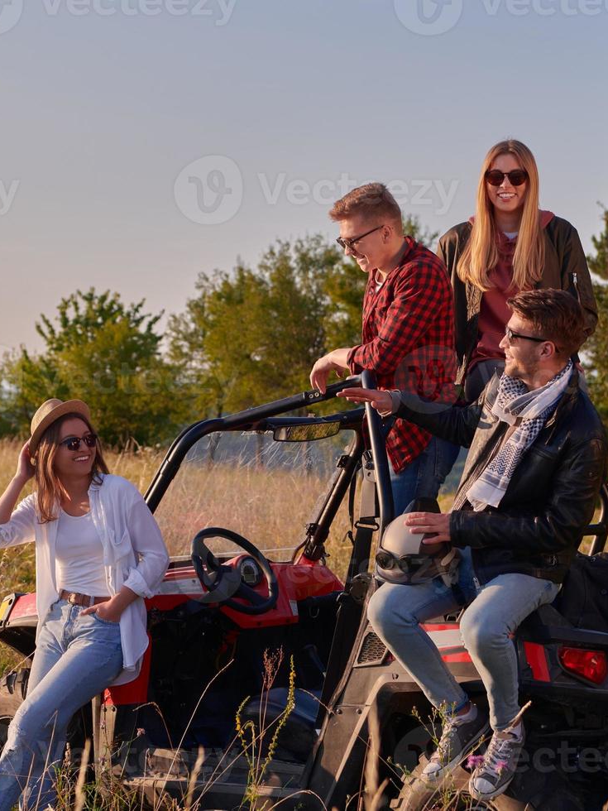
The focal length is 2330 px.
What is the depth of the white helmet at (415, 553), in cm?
711.7
